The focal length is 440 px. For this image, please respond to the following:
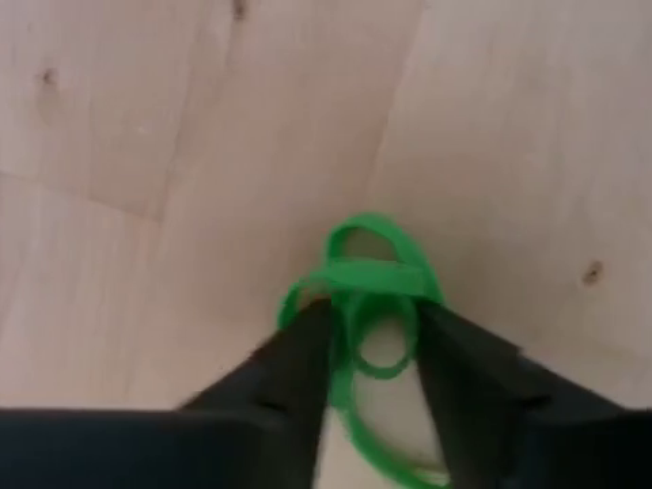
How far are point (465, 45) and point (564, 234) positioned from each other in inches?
1.75

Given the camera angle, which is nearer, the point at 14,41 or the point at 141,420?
the point at 141,420

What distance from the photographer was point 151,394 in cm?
11.4

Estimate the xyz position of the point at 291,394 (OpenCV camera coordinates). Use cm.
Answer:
(-0.5, 2.1, 6.1)

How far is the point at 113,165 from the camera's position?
104mm

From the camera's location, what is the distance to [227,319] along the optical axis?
0.351 feet

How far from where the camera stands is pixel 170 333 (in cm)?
11.0

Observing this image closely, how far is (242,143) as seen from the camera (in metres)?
0.099

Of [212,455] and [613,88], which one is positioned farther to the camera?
[613,88]

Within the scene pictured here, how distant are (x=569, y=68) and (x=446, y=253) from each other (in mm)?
44

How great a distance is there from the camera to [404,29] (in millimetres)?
90

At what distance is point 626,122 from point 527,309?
1.69 inches

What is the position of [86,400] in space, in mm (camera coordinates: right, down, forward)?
(-64, 41, 117)

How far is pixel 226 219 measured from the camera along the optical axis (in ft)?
0.336

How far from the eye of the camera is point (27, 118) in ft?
0.345

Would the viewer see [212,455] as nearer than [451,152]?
Yes

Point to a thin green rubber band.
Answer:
(364,277)

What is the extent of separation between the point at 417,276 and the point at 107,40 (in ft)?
0.285
